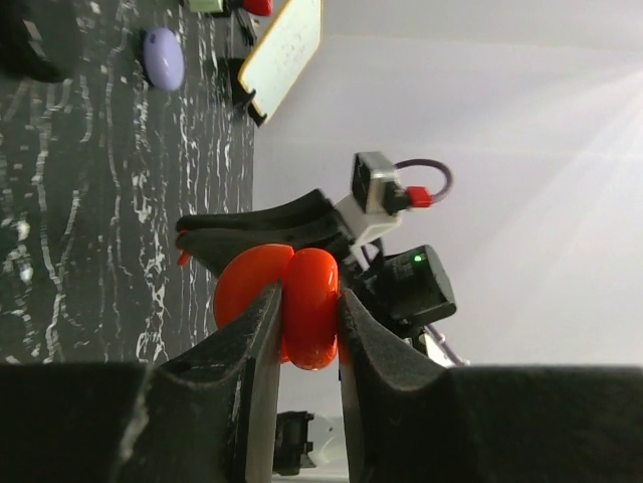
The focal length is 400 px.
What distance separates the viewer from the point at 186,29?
1.361 ft

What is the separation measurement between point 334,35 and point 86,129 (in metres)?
0.769

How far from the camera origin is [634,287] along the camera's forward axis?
0.870 meters

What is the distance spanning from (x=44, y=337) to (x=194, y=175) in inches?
10.87

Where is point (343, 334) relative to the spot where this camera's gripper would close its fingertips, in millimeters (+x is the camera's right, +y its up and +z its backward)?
(10, -6, 40)

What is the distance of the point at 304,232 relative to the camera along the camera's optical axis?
0.992 feet

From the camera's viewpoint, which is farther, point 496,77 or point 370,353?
point 496,77

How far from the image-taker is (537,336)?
34.67 inches

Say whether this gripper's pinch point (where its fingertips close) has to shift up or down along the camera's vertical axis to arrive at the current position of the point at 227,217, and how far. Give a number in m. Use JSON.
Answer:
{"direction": "up", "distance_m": 0.039}

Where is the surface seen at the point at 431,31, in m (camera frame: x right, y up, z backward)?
(0.260, 0.471, -0.865)

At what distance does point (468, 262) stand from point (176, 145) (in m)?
0.698

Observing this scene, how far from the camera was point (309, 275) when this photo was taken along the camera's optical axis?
140 millimetres

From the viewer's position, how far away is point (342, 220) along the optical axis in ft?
1.037

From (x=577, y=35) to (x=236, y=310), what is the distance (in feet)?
3.395

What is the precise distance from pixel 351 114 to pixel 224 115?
1.232ft

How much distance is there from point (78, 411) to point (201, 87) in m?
0.499

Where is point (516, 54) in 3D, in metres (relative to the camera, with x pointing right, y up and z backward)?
(0.452, 0.422, -0.869)

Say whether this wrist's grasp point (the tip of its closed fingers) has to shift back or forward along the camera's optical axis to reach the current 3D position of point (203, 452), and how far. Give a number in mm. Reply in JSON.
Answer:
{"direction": "back", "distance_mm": 96}

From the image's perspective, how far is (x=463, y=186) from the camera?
2.871 ft

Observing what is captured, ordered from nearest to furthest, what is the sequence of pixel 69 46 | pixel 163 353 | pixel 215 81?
pixel 69 46 → pixel 163 353 → pixel 215 81

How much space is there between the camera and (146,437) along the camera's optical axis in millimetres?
36

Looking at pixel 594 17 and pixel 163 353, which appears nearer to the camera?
pixel 163 353

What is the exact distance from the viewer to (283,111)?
88.1 centimetres

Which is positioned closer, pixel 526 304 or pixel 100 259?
pixel 100 259

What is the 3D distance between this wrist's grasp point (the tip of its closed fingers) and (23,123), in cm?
16.7

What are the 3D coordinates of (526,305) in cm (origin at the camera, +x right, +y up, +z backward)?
(47.7, -13.7, -87.8)

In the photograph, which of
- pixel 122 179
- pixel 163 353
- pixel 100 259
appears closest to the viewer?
pixel 100 259
